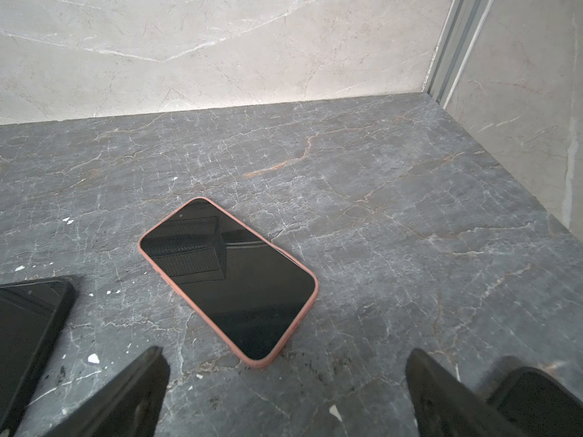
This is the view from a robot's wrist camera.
The pink-cased phone near (227,278) has a depth from the camera of 187 mm.
The segment joining the spot at (236,296) and the pink-cased phone near (227,278) has a length of 17 mm.
A string stretched from the spot at (153,284) to the spot at (461,133) would measure 388 mm.
Going straight from the spot at (434,283) to the spot at (400,262) covers 28 mm.
From the spot at (390,83) to the spot at (51,331) it is 505 mm.
Depth comparison of the spot at (390,83) and the spot at (434,283): the farther is the spot at (390,83).
